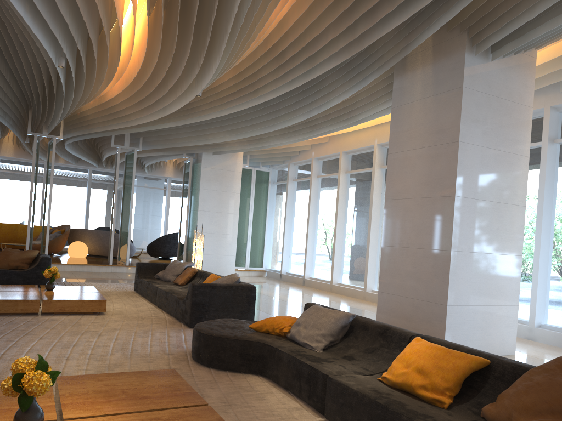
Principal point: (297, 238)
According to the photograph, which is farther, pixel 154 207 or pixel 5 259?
pixel 154 207

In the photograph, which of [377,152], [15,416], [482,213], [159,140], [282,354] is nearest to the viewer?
[15,416]

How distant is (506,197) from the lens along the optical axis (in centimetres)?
595

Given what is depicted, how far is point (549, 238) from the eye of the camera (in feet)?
24.0

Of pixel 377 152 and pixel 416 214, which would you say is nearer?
pixel 416 214

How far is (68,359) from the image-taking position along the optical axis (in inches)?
173

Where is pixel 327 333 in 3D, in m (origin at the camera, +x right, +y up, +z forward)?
(0.26, -0.82, 4.21)

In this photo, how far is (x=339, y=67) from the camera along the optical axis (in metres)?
7.36

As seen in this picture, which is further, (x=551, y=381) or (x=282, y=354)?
(x=282, y=354)

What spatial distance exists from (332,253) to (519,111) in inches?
278

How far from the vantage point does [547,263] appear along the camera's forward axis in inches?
288

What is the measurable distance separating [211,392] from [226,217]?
10804mm

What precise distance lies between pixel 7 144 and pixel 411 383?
1901 centimetres

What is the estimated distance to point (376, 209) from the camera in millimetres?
10879

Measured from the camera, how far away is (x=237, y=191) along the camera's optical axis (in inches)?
570

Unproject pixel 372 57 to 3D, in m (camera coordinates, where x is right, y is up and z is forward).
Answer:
(0.99, 2.40, 6.45)

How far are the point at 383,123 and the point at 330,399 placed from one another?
8378 millimetres

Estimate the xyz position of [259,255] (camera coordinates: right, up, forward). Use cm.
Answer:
(-122, -53, 1542)

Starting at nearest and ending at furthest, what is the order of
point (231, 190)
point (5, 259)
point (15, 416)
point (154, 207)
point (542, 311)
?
point (15, 416) < point (542, 311) < point (5, 259) < point (231, 190) < point (154, 207)

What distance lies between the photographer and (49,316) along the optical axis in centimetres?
635

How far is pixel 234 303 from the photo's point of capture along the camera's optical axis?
255 inches

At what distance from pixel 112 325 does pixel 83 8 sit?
3.87 m

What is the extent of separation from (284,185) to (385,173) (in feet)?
16.0
